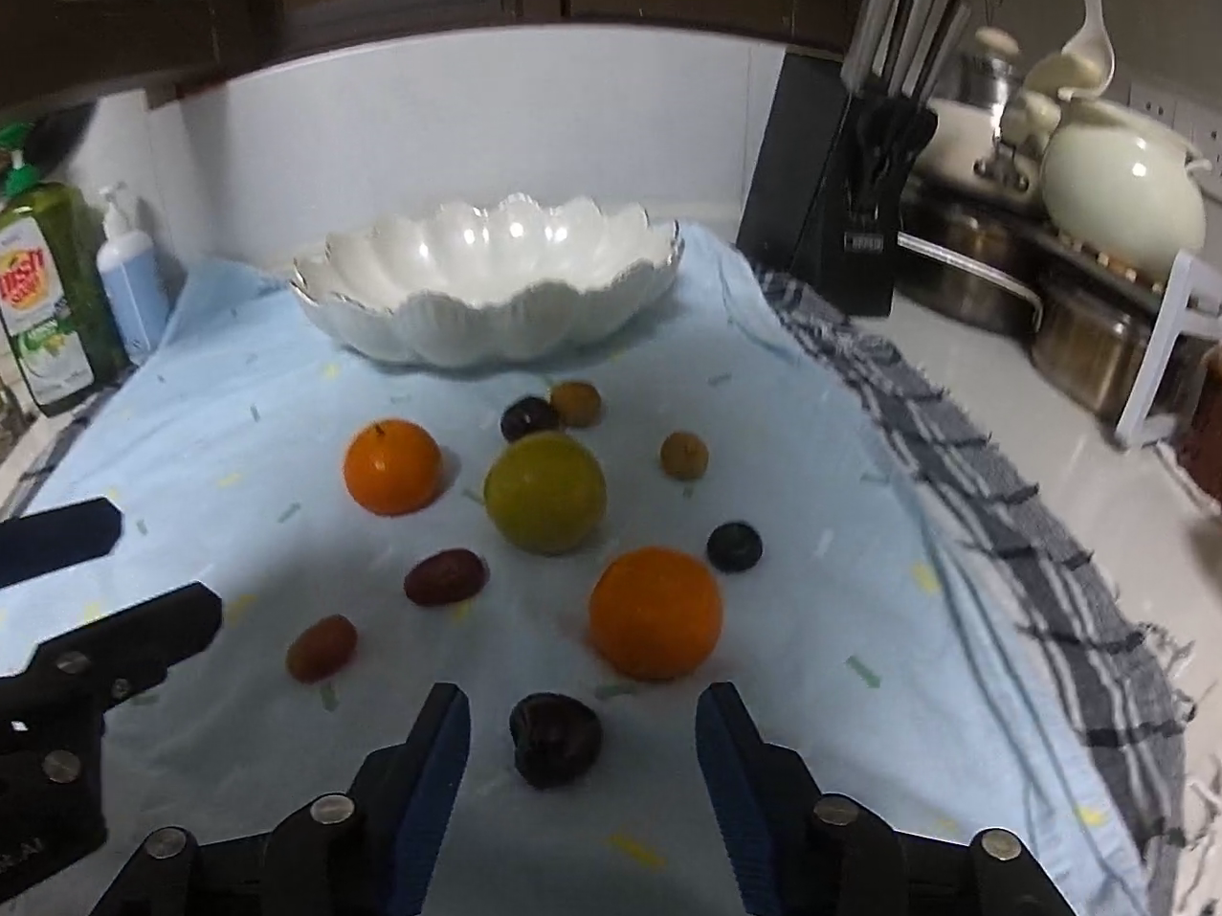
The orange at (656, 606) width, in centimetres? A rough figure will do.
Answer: Approx. 4 cm.
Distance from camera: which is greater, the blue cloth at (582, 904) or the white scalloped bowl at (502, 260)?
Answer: The white scalloped bowl.
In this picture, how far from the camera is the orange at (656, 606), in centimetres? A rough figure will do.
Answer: Approx. 18 cm.
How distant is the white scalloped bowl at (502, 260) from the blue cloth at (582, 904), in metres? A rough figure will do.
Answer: Approx. 0.49 m.
